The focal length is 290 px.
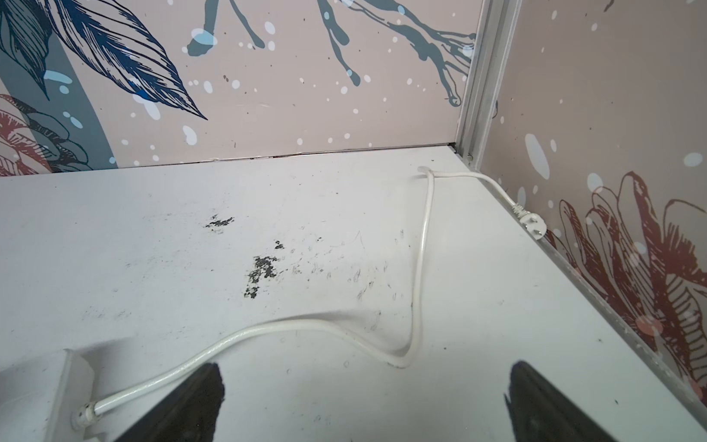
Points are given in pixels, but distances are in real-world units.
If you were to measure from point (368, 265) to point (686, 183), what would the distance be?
0.851 ft

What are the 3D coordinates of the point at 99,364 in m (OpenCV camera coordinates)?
(-0.177, 0.094, 0.215)

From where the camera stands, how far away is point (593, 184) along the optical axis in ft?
0.953

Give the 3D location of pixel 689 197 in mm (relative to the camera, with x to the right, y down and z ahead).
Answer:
(258, -17, 211)

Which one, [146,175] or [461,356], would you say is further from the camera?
[146,175]

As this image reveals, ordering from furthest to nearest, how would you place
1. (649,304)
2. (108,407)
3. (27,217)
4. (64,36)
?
(64,36) → (27,217) → (649,304) → (108,407)

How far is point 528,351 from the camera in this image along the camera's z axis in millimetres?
215

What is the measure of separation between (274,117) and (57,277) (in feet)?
1.003

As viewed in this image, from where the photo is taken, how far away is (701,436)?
173 millimetres

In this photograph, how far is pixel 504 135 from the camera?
43.1 cm

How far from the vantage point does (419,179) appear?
0.398 metres

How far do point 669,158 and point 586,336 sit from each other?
14.9cm

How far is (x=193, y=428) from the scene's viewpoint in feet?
0.275

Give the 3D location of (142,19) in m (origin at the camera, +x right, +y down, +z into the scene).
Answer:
(-0.265, -0.238, 0.368)

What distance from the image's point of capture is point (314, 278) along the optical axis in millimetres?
269

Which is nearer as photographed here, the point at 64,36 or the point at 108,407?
the point at 108,407

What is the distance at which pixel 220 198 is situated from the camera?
1.194ft

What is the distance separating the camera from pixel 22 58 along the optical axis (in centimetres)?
37.4

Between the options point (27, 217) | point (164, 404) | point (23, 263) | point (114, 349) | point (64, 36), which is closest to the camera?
point (164, 404)

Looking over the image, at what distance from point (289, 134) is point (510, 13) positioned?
0.357 metres

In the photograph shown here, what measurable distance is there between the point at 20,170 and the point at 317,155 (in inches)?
17.00

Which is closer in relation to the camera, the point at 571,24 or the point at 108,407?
the point at 108,407

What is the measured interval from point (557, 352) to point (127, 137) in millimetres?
576
